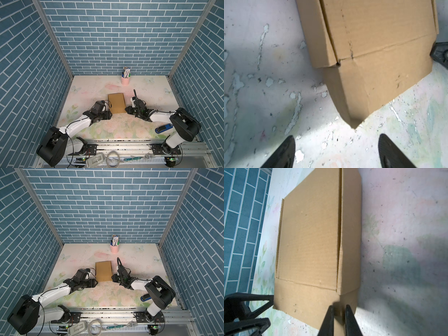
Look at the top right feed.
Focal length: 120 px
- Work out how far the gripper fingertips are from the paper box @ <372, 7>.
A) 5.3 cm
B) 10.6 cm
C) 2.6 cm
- B
